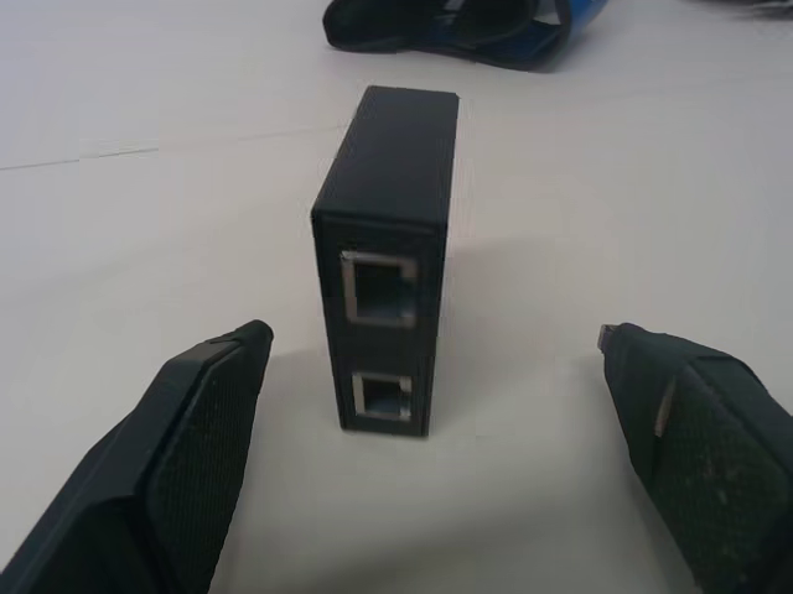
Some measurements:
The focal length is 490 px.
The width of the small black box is 2.0 centimeters.
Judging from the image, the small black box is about 7.0 centimeters long.
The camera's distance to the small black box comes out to 7.1 centimeters.
